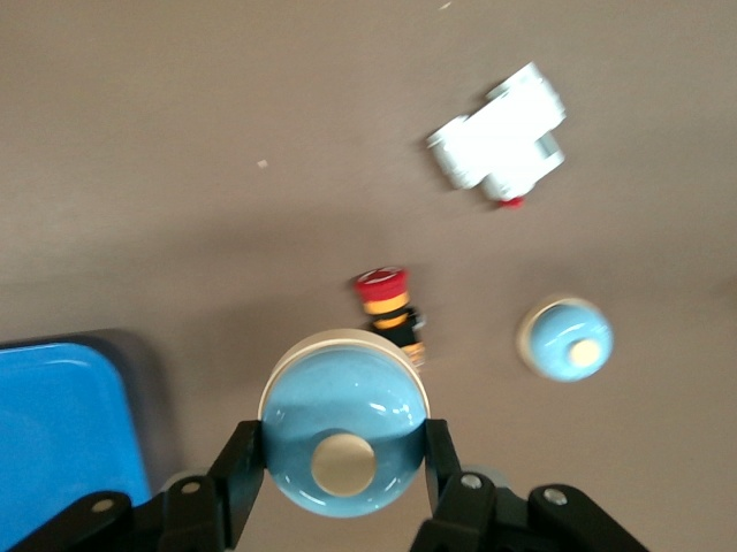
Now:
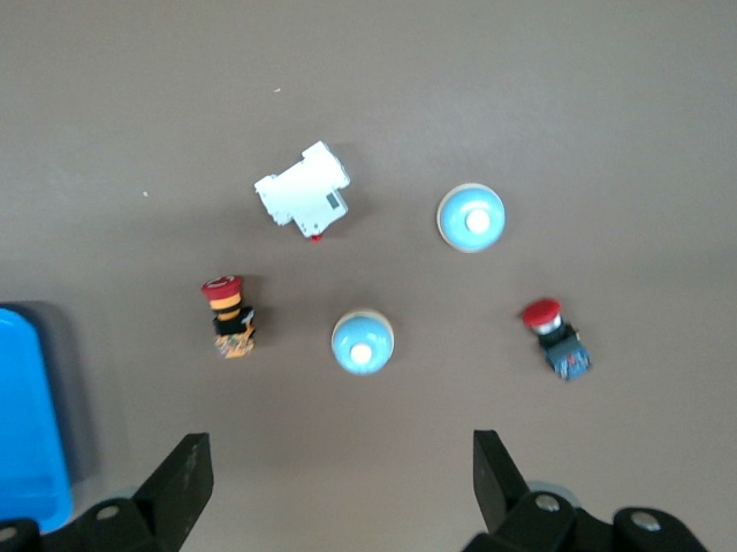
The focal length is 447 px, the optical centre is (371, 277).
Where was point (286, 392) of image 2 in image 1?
[456, 417]
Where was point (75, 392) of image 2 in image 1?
[168, 449]
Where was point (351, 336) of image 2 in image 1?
[563, 331]
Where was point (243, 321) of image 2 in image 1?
[415, 328]
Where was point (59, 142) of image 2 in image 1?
[136, 100]
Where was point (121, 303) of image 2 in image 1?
[230, 319]
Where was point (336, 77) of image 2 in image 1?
out of view
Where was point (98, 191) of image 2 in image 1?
[194, 166]
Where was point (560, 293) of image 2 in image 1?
out of view
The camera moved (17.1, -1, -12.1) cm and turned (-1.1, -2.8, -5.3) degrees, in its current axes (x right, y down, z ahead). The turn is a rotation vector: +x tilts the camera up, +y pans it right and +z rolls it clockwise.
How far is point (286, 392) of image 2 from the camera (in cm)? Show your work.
In image 1: (456, 417)
Lens distortion: small
Without the rotation = (456, 417) rotated by (1.1, 2.8, 5.3) degrees = (465, 417)
Parallax in x = 465 - 286 = 179 px
Pixels from centre = 465 - 371 = 94 px
Depth = (focal length · move right - pixels from centre · move ahead) / parallax = (447 · 17.1 - 94 · (-12.1)) / 179 = (7643.7 - (-1137.4)) / 179 = 8781.1 / 179 = 49.1 cm
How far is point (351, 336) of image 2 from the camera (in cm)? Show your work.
In image 1: (563, 331)
Lens distortion: small
Without the rotation = (563, 331) rotated by (1.1, 2.8, 5.3) degrees = (583, 342)
Parallax in x = 583 - 351 = 232 px
Pixels from centre = 583 - 371 = 212 px
Depth = (focal length · move right - pixels from centre · move ahead) / parallax = (447 · 17.1 - 212 · (-12.1)) / 232 = (7643.7 - (-2565.2)) / 232 = 10208.9 / 232 = 44.0 cm
